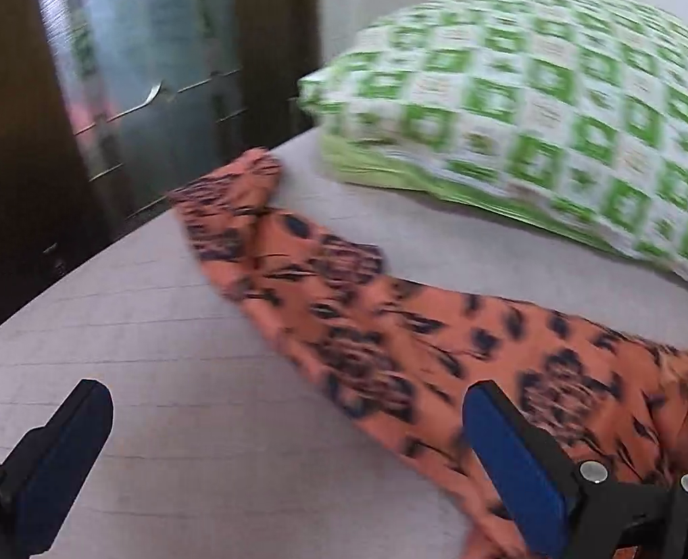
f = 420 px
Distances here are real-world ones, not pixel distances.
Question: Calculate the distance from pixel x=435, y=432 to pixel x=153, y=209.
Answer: Best guess: 69.9 cm.

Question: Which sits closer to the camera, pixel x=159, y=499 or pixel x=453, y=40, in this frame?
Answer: Pixel x=159, y=499 sits closer.

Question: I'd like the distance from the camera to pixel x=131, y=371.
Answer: 23.6 cm.

